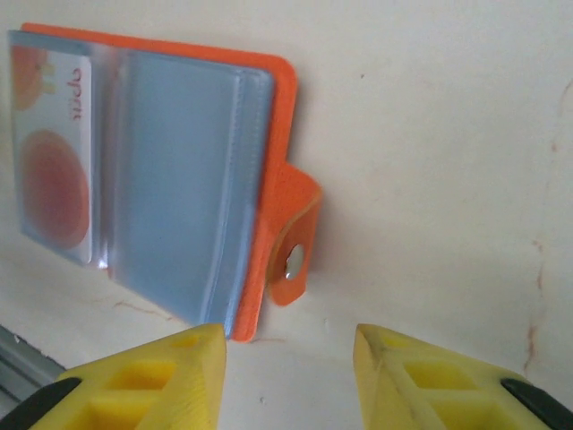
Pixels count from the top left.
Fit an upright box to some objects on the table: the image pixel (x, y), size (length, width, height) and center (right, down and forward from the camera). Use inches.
orange card holder: [289, 199]; [6.3, 3.1, 1.1]; [-1.6, -1.4, 4.6] in

